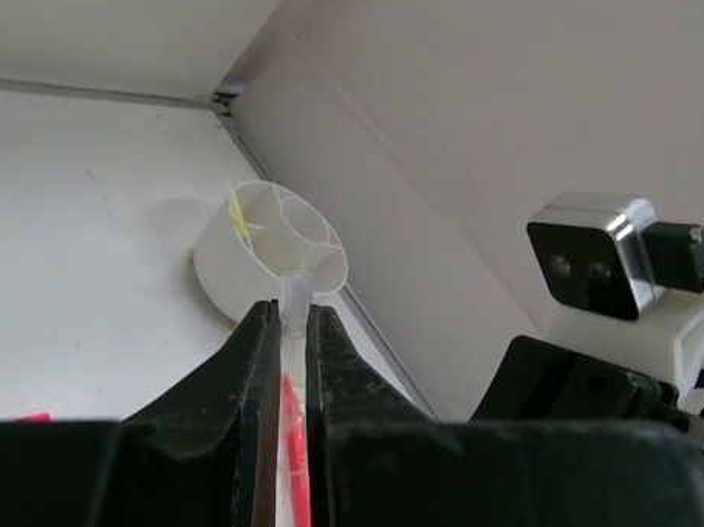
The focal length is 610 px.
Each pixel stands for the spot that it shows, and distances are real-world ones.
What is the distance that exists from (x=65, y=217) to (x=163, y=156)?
0.611ft

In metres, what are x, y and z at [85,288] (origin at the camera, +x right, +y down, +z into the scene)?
(-0.236, 0.022, 0.524)

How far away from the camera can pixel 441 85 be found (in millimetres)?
774

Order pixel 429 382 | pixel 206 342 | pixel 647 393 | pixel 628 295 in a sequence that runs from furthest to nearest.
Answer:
pixel 429 382, pixel 206 342, pixel 628 295, pixel 647 393

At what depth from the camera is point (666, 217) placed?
655 millimetres

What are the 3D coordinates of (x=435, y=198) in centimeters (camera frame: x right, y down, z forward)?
(10.8, -8.5, 79.9)

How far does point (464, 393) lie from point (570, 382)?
0.612m

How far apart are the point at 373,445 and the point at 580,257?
211 mm

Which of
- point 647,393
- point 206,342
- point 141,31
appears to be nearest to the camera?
point 647,393

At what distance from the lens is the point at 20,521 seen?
1.18 inches

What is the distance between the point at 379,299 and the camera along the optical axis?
2.794 ft

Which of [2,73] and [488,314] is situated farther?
[488,314]

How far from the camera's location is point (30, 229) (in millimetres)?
523

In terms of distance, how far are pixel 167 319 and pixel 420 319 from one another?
0.371m

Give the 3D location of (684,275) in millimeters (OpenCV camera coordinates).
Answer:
(114, 4, 212)

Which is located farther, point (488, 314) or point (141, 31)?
point (488, 314)

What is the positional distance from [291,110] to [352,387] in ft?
2.812

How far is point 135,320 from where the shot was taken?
0.540m

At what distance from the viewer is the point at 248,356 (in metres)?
0.104

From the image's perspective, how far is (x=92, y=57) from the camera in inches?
26.84

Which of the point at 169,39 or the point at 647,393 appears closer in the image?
the point at 647,393

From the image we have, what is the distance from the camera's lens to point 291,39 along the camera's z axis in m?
0.895

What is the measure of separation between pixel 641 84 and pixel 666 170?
96 mm
